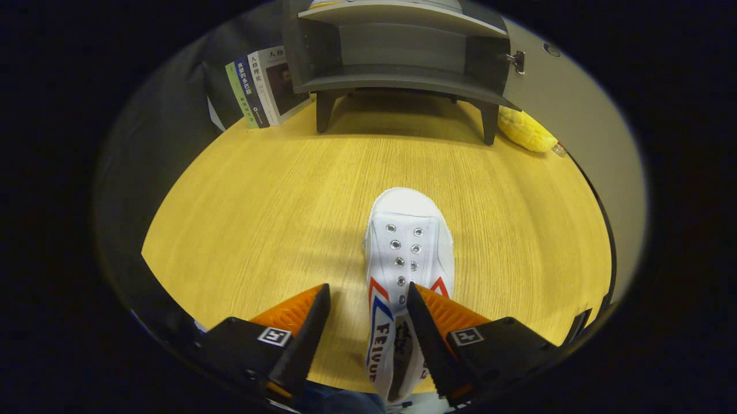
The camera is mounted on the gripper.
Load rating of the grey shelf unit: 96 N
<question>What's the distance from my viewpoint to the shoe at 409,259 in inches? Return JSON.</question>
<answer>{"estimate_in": 5.7}</answer>
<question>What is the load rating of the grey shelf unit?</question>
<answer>96 N</answer>
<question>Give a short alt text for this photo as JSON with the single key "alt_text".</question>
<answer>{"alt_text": "Fisheye view of a gripper with orange and black fingers around a white shoe on a wooden surface, with a grey shelf unit behind it"}</answer>
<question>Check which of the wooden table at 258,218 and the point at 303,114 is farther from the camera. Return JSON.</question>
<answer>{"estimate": "point at 303,114"}</answer>
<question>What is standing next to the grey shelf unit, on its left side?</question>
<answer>A few upright books are standing to the left of the grey shelf unit.</answer>
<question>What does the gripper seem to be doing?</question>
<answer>It seems to be grasping or handling a white lace-up style shoe.</answer>
